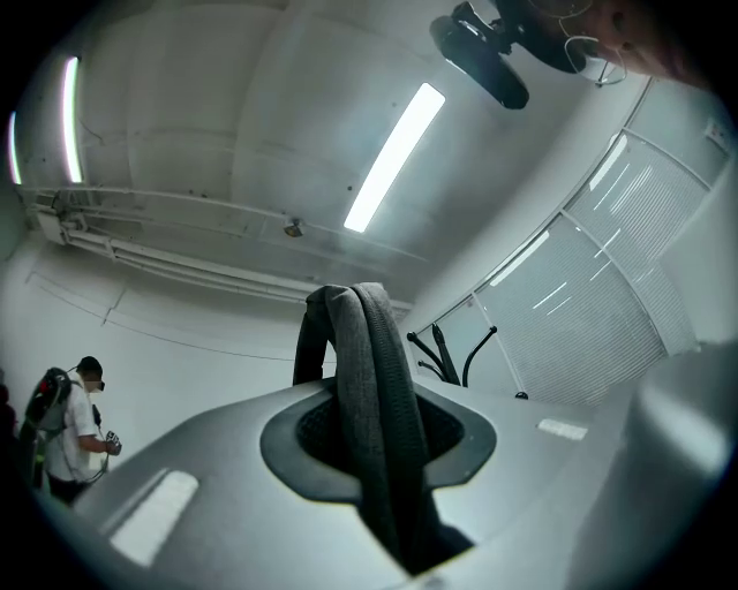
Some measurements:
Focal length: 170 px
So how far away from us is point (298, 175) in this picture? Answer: 1.57 m.
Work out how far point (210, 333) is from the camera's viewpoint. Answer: 1.37 m.
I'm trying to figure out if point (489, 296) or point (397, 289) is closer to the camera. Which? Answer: Point (489, 296).
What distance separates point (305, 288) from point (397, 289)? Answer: 1.40 m.
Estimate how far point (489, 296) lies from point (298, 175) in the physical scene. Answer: 2.26 m.
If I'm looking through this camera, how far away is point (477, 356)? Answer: 1.36 m.
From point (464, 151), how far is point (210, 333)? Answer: 3.22 m.
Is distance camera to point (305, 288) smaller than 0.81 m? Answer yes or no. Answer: No.
